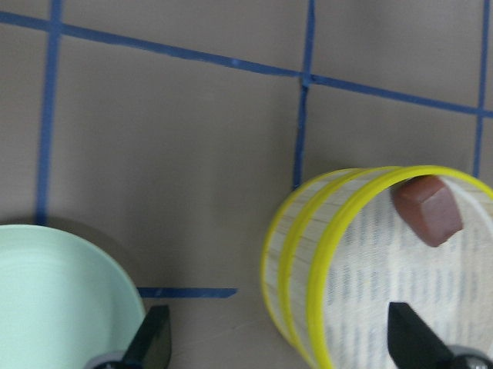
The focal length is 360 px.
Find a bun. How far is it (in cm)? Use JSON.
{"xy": [427, 210], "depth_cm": 31.3}
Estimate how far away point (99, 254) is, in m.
0.315
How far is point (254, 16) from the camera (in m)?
0.363
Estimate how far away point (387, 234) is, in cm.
31.6
